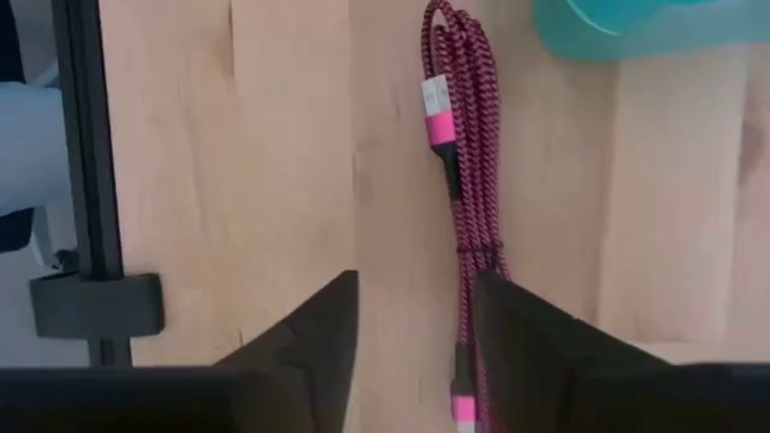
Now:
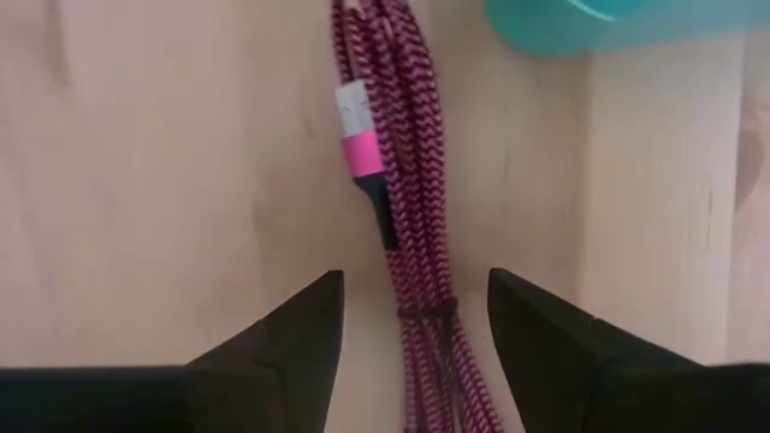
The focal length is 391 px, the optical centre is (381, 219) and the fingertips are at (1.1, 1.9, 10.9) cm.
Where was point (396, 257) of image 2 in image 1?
[459, 205]
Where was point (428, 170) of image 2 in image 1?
[488, 139]
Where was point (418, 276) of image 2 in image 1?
[474, 219]
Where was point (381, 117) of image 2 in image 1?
[457, 100]
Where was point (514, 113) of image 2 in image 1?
[556, 107]
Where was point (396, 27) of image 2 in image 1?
[471, 38]
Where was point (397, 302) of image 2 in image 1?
[458, 240]
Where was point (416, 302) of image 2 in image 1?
[472, 240]
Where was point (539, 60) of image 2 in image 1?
[577, 66]
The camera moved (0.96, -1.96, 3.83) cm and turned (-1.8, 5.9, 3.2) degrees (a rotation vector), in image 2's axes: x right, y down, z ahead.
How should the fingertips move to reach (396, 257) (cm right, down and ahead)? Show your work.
In image 1: (459, 205)
Lens distortion: small
With the camera's turn undone = (459, 205) rotated by (1.8, -5.9, -3.2) degrees = (417, 190)
Disparity in y = 190 - 257 = -67 px
Pixels from centre = 190 - 219 = -29 px
Depth = (focal length * move down - pixels from centre * move ahead) / disparity = (391 * (-1.96) - (-29) * 3.83) / (-67) = (-766.36 - (-111.07)) / (-67) = -655.29 / (-67) = 9.8 cm
Right of the camera = (x - centre x) * depth / focal length = (396 - 381) * 9.8 / 391 = 0.4 cm
Down from the camera = (y - centre y) * depth / focal length = (257 - 219) * 9.8 / 391 = 1.0 cm
From the fingertips = (right, down, depth) - fingertips = (0.4, 1.0, 9.8) - (1.1, 1.9, 10.9) = (-0.7, -0.9, -1.1) cm
Would the fingertips close on that exact spot? maybe
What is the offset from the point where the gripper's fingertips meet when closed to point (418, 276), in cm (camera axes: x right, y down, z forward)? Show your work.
In image 1: (474, 219)
Lens distortion: small
With the camera's turn undone = (474, 219) rotated by (1.8, -5.9, -3.2) degrees = (432, 203)
Disparity in y = 203 - 276 = -73 px
Pixels from centre = 203 - 219 = -16 px
Depth = (focal length * move down - pixels from centre * move ahead) / disparity = (391 * (-1.96) - (-16) * 3.83) / (-73) = (-766.36 - (-61.28)) / (-73) = -705.08 / (-73) = 9.7 cm
Right of the camera = (x - centre x) * depth / focal length = (418 - 381) * 9.7 / 391 = 0.9 cm
Down from the camera = (y - centre y) * depth / focal length = (276 - 219) * 9.7 / 391 = 1.4 cm
From the fingertips = (right, down, depth) - fingertips = (0.9, 1.4, 9.7) - (1.1, 1.9, 10.9) = (-0.2, -0.5, -1.2) cm
Would the fingertips close on that exact spot? yes
